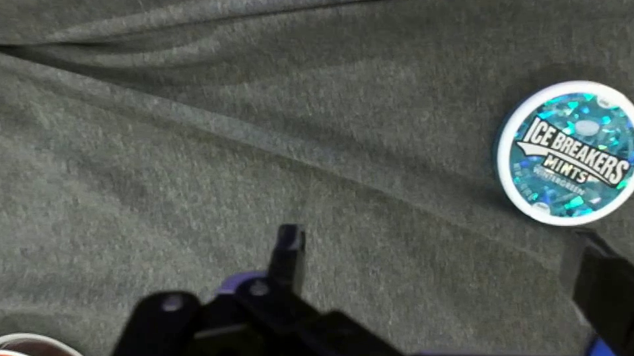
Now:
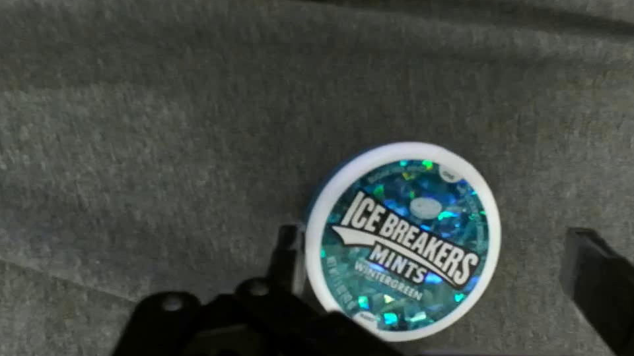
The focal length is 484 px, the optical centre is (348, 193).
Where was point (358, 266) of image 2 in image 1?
[536, 170]
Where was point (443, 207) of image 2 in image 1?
[600, 127]
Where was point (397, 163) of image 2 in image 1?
[563, 96]
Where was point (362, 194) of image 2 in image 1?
[538, 119]
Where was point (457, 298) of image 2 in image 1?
[612, 194]
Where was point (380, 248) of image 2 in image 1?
[552, 158]
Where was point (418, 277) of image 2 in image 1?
[581, 178]
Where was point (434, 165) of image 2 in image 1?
[593, 96]
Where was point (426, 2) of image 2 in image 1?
out of view
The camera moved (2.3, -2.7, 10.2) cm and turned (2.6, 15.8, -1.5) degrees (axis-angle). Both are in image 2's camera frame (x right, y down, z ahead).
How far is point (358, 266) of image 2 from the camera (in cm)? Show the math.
Same point in image 1: (536, 170)
Lens distortion: small
With the camera's turn undone = (536, 170) rotated by (-2.6, -15.8, 1.5) degrees = (394, 196)
Parallax in y = 196 − 266 = -70 px
Pixels from centre = 196 − 193 = 3 px
Depth = (focal length × move down − pixels from centre × move ahead) ÷ parallax = (484 × (-2.7) − 3 × 10.2) ÷ (-70) = (-1306.8 − 30.6) ÷ (-70) = -1337.4 ÷ (-70) = 19.1 cm
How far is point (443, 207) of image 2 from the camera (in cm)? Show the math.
Same point in image 1: (600, 127)
Lens distortion: small
With the camera's turn undone = (600, 127) rotated by (-2.6, -15.8, 1.5) degrees = (449, 159)
Parallax in y = 159 − 207 = -48 px
Pixels from centre = 159 − 193 = -34 px
Depth = (focal length × move down − pixels from centre × move ahead) ÷ parallax = (484 × (-2.7) − (-34) × 10.2) ÷ (-48) = (-1306.8 − (-346.8)) ÷ (-48) = -960 ÷ (-48) = 20.0 cm
